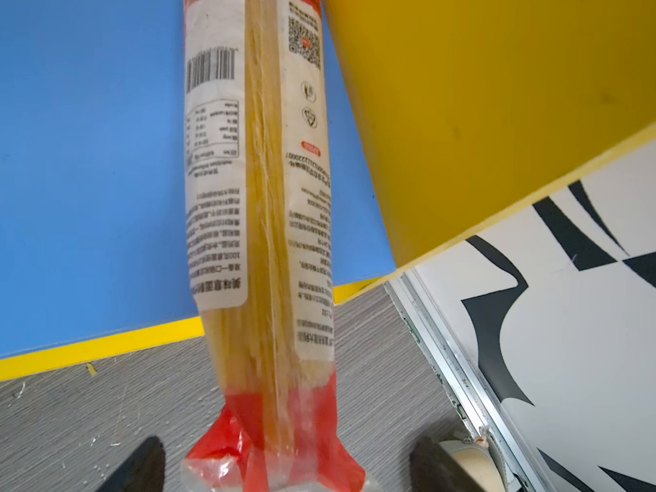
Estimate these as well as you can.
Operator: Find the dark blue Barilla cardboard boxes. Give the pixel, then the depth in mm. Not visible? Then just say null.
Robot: null
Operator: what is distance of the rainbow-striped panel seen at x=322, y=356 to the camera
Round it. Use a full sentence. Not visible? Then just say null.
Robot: null
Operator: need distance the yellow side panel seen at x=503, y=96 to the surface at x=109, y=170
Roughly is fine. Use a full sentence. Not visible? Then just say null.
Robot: A straight line from the yellow side panel seen at x=503, y=96 to the surface at x=109, y=170 would be 183 mm long.
